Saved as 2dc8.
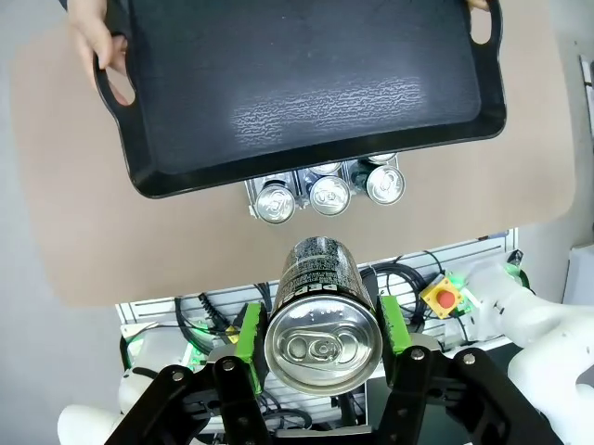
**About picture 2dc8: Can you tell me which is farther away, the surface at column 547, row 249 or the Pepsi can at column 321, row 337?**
The surface at column 547, row 249.

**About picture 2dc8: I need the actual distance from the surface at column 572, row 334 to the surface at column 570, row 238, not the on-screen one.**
Approx. 165.3 centimetres.

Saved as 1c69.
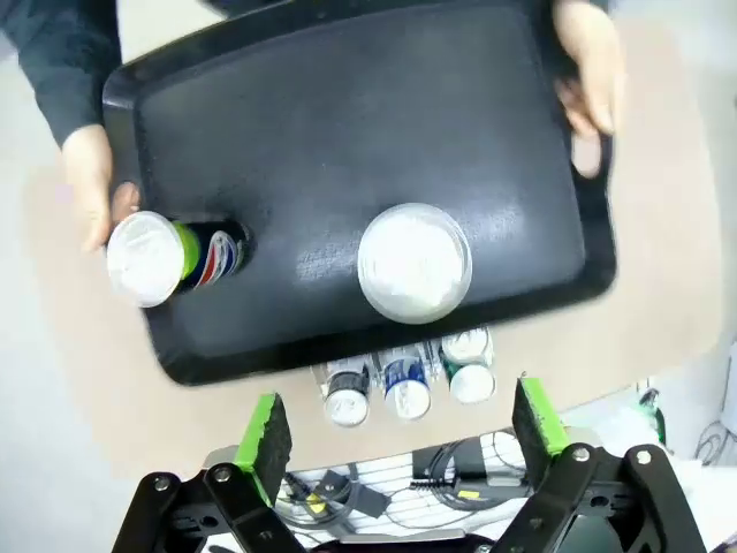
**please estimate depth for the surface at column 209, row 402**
Approx. 61.2 centimetres.

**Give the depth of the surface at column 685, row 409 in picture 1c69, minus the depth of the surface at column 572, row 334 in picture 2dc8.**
108.7 centimetres.

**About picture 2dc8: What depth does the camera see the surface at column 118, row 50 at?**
Approx. 26.9 centimetres.

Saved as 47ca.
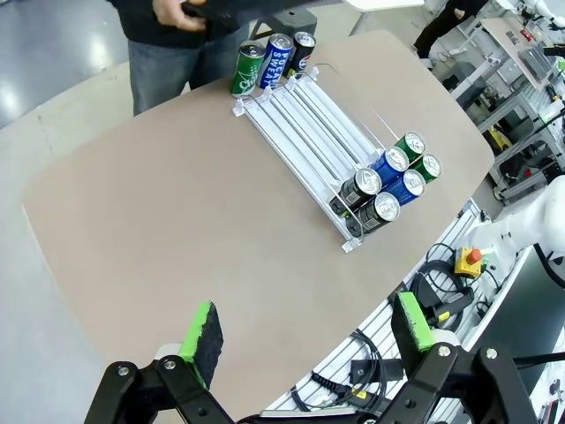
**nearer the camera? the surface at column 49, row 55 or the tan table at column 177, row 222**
The tan table at column 177, row 222.

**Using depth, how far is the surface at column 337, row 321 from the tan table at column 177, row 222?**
Approx. 34.7 centimetres.

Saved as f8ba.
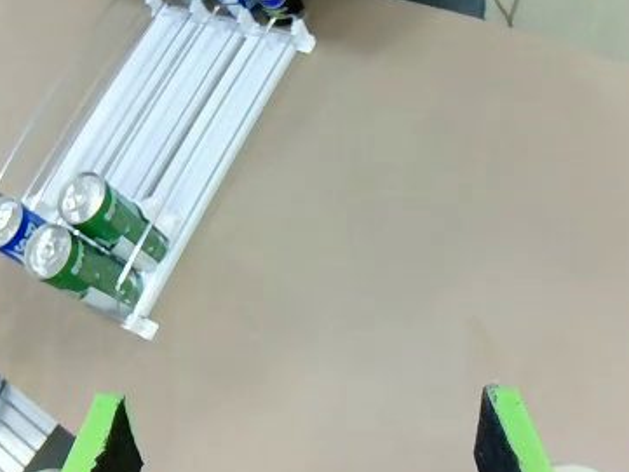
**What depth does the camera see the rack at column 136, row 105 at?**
Approx. 73.0 centimetres.

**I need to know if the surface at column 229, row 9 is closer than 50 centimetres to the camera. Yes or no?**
No.

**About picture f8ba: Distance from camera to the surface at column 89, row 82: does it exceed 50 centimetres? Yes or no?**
Yes.

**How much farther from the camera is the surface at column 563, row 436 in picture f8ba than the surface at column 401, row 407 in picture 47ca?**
42.0 centimetres.

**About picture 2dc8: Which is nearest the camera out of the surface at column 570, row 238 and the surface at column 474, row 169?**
The surface at column 474, row 169.

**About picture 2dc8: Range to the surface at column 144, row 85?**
Approx. 29.8 centimetres.

